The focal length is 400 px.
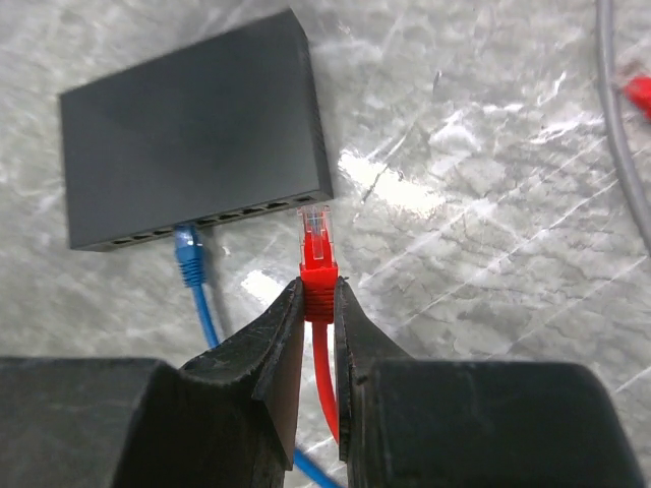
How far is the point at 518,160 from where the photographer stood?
19.4cm

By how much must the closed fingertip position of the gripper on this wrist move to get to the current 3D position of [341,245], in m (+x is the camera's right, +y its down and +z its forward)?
(0.010, -0.016, 0.065)

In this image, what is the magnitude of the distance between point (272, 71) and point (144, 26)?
0.406ft

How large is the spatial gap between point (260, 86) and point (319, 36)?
0.052 metres

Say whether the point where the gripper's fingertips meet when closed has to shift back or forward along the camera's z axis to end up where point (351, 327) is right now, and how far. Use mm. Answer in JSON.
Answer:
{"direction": "back", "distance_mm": 51}

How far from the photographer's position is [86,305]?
258 millimetres

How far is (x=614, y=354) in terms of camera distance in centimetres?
17.6

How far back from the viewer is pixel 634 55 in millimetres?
184

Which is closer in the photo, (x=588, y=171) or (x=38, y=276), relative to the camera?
(x=588, y=171)

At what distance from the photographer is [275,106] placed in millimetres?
205

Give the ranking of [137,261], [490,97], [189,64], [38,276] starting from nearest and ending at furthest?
[490,97] < [189,64] < [137,261] < [38,276]

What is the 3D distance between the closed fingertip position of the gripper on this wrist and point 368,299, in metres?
0.064

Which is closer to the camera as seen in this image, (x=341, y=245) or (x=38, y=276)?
(x=341, y=245)

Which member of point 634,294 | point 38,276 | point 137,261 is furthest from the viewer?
point 38,276

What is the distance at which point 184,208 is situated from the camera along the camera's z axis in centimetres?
21.5

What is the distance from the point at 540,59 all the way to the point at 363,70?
8.9 cm

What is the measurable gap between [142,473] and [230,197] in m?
0.183

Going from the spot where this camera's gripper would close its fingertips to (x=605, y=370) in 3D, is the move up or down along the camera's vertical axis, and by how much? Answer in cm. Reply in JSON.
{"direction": "down", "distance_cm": 3.9}

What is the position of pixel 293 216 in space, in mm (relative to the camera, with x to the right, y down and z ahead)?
(-22, -14, 223)

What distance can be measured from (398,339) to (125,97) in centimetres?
20.6

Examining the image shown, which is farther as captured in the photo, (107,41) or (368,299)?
(107,41)

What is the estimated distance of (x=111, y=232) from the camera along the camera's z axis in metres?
0.227

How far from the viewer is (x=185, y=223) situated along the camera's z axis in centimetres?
21.7

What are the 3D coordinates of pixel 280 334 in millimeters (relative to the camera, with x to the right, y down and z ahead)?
(-12, 22, 94)

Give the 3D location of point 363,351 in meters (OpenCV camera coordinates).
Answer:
(0.006, 0.023, 0.084)

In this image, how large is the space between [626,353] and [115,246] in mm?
276

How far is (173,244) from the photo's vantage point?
0.243 meters
